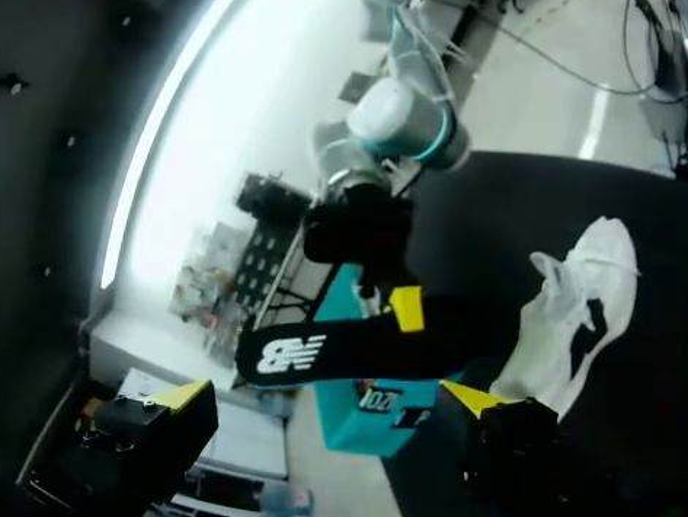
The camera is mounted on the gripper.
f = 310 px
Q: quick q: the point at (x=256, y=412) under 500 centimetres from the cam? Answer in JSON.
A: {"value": true}
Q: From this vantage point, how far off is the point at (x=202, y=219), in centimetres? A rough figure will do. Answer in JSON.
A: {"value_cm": 299}
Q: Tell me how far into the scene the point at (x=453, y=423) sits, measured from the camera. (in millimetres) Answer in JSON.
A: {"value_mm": 89}
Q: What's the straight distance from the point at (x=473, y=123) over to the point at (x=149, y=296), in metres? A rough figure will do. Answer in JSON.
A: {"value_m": 3.88}
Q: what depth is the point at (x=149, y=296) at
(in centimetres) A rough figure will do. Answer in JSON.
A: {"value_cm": 318}
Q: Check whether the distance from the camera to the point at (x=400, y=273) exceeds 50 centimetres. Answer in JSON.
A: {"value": false}
